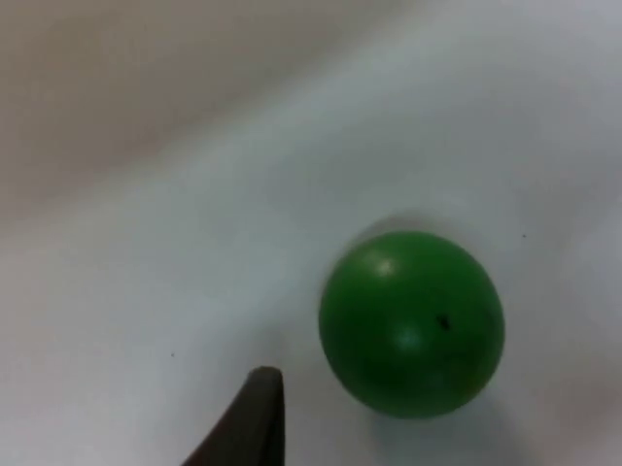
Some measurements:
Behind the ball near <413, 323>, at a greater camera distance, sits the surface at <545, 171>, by 2.1 in.
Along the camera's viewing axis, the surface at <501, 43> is 7.2 in out.
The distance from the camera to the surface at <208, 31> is 6.8 in.
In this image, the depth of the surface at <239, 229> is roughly 6.4 in.
